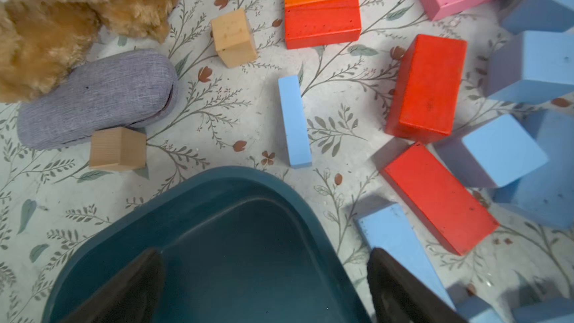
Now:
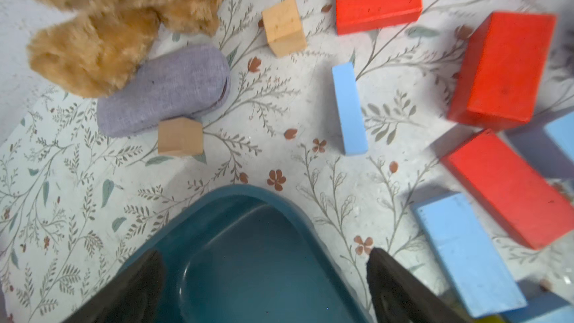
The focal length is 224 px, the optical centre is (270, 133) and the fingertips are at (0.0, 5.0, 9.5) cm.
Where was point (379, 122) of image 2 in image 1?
[325, 135]
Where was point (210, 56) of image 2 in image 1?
[154, 62]
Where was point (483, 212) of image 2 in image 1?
[417, 221]
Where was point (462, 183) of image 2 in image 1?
[398, 194]
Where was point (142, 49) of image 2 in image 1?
[76, 50]
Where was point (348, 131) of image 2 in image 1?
[292, 143]
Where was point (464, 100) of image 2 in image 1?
[397, 114]
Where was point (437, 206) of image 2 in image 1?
[376, 217]
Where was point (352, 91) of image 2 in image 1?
[297, 103]
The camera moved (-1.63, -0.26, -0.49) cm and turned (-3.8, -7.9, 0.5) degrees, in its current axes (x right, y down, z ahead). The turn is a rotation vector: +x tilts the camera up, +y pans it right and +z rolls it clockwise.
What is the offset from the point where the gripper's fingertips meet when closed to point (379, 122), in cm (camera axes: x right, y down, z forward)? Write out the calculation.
Same point in image 1: (325, 135)
Lens distortion: small
With the camera's turn undone = (325, 135) rotated by (3.8, 7.9, -0.5) degrees = (359, 119)
Shift in x = 359 - 379 = -20 px
Pixels from centre = 359 - 270 = 89 px
Depth = (focal length × move right - pixels from centre × move ahead) / shift = (224 × (-1.63) - 89 × (-0.49)) / (-20) = (-365.12 - (-43.61)) / (-20) = -321.51 / (-20) = 16.1 cm
Right of the camera = (x - centre x) × depth / focal length = (379 - 270) × 16.1 / 224 = 7.8 cm
Down from the camera = (y - centre y) × depth / focal length = (122 - 133) × 16.1 / 224 = -0.8 cm
From the fingertips = (right, down, depth) - fingertips = (7.8, -0.8, 16.1) - (0.0, 5.0, 9.5) = (7.8, -5.8, 6.6) cm
Between the fingers? no
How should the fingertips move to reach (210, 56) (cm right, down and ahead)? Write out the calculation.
Same point in image 1: (154, 62)
Lens distortion: small
With the camera's turn undone = (154, 62) rotated by (3.8, 7.9, -0.5) degrees = (188, 51)
Shift in x = 188 - 210 = -22 px
Pixels from centre = 188 - 270 = -82 px
Depth = (focal length × move right - pixels from centre × move ahead) / shift = (224 × (-1.63) - (-82) × (-0.49)) / (-22) = (-365.12 - 40.18) / (-22) = -405.3 / (-22) = 18.4 cm
Right of the camera ≈ -4.9 cm
Down from the camera ≈ -5.9 cm
From the fingertips = (right, down, depth) - fingertips = (-4.9, -5.9, 18.4) - (0.0, 5.0, 9.5) = (-4.9, -10.9, 8.9) cm
Between the fingers? no
